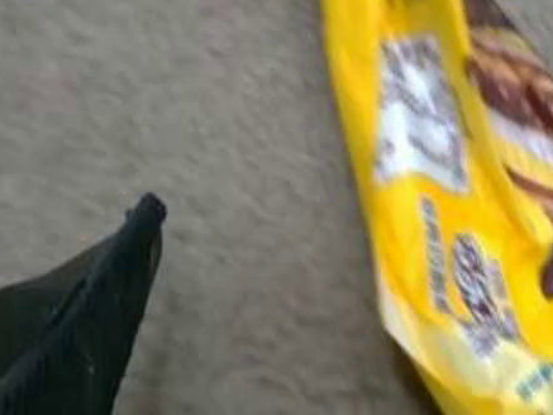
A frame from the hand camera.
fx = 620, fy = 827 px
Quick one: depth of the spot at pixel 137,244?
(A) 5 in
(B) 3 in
(A)

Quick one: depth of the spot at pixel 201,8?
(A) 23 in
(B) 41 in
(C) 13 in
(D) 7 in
(D)

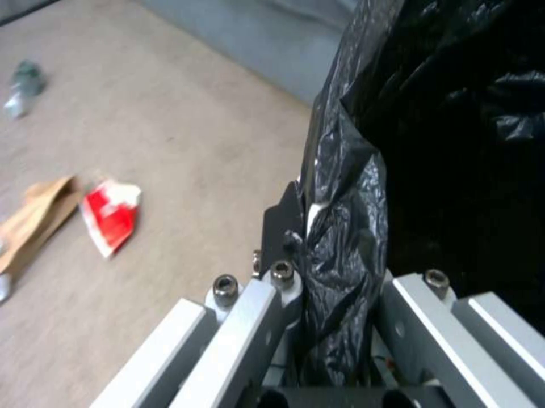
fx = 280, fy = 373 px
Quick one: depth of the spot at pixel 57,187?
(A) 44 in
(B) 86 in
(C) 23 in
(C)

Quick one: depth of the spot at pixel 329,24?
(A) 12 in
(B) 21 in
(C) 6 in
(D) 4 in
(B)

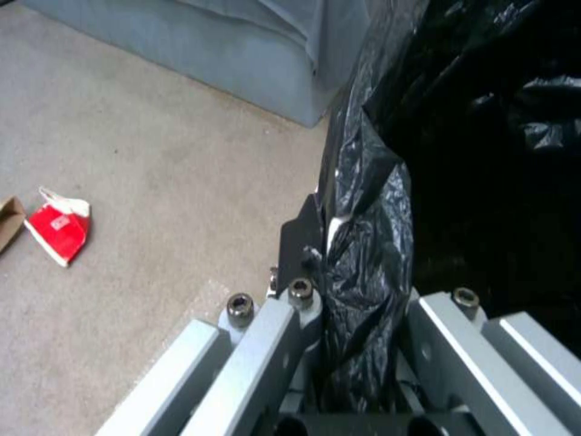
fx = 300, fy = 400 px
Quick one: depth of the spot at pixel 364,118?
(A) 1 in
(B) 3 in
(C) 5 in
(C)

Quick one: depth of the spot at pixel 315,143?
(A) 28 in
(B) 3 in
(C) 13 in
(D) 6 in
(A)

